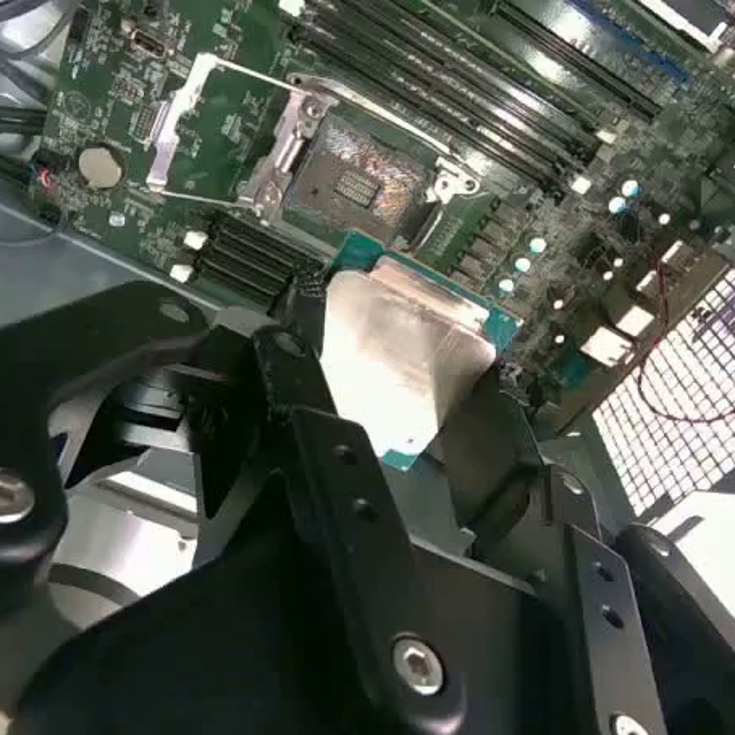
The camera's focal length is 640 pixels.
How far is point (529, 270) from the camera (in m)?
0.336
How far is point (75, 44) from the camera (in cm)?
27.9
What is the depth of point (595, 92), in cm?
28.1
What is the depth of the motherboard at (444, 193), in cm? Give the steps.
True size: about 33.1 cm
Endpoints: (31, 193), (705, 193)
Size in the image = 705 - 31 = 674 px
Depth = focal length * true size / size in the image = 640 * 33.1 / 674 = 31.4 cm
